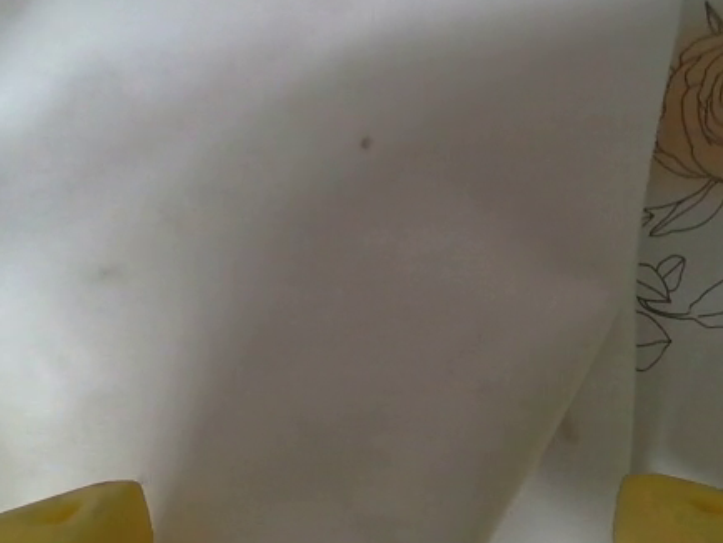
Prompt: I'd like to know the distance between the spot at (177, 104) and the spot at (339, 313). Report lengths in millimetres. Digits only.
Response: 48

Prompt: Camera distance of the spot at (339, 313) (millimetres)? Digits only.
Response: 108

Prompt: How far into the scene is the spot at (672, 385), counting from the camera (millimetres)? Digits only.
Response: 105

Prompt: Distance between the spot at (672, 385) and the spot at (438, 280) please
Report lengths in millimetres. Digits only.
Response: 42

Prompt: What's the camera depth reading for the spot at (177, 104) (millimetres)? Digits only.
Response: 116

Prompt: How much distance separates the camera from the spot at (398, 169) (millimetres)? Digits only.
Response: 107

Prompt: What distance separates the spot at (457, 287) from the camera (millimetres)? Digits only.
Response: 105

